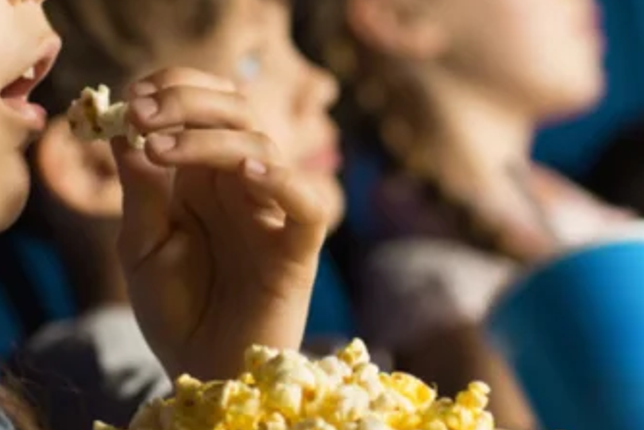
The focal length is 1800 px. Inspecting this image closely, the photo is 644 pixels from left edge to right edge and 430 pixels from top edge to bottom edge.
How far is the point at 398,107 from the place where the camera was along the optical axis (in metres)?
1.79

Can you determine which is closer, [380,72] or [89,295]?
[89,295]

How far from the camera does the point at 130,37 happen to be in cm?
126

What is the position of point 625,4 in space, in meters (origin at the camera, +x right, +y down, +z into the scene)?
(0.42, -0.29, 2.50)

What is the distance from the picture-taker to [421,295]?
163cm

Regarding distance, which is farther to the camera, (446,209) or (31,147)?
(446,209)

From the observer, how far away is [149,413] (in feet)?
2.12

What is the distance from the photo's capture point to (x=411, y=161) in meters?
1.76

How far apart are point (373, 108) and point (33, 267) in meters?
0.56

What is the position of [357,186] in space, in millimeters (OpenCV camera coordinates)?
(35, -29, 1791)

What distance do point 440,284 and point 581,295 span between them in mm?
546

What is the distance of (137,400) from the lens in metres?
1.13

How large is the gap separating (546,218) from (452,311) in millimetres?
222

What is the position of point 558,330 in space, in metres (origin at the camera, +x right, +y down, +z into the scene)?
(0.14, 0.07, 1.09)

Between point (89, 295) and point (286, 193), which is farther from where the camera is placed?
point (89, 295)

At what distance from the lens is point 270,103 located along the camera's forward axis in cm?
131

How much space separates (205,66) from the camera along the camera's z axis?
1.29 m

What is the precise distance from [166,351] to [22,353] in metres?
0.29

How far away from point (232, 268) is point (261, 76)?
44 centimetres

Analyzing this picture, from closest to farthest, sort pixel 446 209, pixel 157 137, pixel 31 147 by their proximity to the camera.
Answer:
pixel 157 137, pixel 31 147, pixel 446 209

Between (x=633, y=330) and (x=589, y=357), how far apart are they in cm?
3

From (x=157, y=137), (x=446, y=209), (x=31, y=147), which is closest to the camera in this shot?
(x=157, y=137)

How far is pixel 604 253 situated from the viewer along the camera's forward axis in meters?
1.07
